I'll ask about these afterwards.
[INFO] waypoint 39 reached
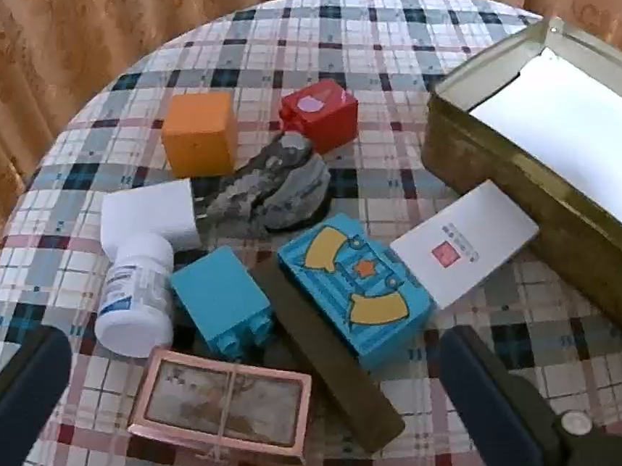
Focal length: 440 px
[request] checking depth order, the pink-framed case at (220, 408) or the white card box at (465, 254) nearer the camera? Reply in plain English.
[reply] I'd say the pink-framed case.
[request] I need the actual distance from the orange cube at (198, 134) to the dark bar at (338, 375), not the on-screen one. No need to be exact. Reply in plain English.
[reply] Best guess: 6 inches.
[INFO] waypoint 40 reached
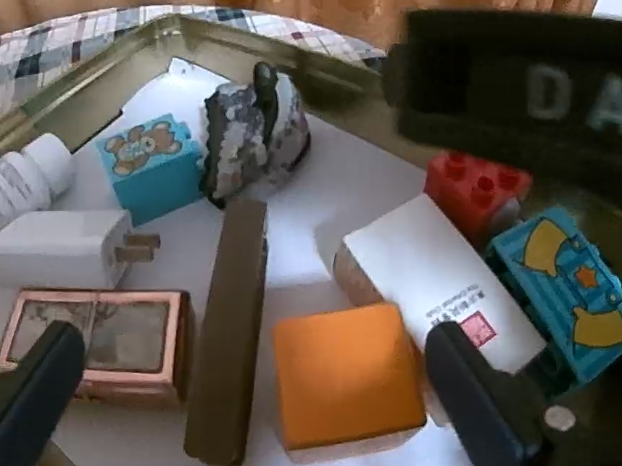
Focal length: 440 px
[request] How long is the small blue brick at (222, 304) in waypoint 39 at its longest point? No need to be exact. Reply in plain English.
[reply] About 2 inches, I think.
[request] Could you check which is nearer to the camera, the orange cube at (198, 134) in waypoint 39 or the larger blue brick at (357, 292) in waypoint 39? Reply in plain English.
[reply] The larger blue brick, it seems.
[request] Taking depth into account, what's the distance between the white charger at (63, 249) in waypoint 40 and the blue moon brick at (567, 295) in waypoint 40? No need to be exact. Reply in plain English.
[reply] Estimated: 7 inches.
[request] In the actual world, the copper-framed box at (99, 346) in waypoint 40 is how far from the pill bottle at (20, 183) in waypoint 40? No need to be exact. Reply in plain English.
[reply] Estimated: 4 inches.
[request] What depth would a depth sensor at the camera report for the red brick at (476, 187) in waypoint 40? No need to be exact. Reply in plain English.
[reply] It's roughly 6 inches from the lens.
